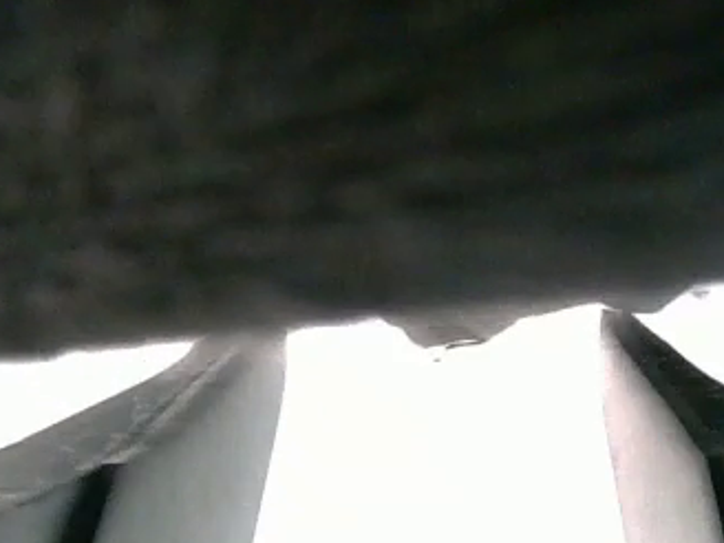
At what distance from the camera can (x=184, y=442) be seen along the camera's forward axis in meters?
0.100

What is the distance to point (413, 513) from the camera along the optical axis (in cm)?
41.6

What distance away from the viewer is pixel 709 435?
8.5cm

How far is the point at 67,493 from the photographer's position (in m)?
0.078

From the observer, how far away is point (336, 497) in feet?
1.282

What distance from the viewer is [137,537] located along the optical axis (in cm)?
8.8

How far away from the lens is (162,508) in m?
0.094
